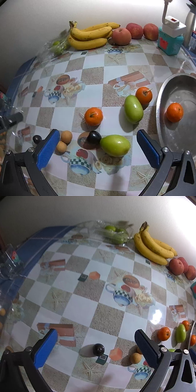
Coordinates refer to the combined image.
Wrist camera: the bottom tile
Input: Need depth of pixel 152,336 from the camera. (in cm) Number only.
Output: 18
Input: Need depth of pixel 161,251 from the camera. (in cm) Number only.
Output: 26
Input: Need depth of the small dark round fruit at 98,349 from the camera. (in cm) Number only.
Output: 15
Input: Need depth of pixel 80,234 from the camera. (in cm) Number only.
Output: 35
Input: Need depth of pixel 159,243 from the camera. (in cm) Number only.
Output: 27
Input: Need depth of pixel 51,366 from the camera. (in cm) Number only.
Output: 14
